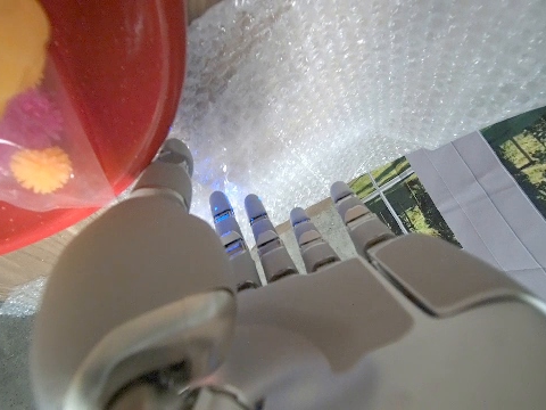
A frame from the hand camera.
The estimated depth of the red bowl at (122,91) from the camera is 9 cm.
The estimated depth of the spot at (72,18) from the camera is 8 cm.
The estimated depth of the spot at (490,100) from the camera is 20 cm.
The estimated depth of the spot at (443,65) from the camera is 19 cm.
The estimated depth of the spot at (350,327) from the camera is 6 cm.
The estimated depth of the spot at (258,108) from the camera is 19 cm.
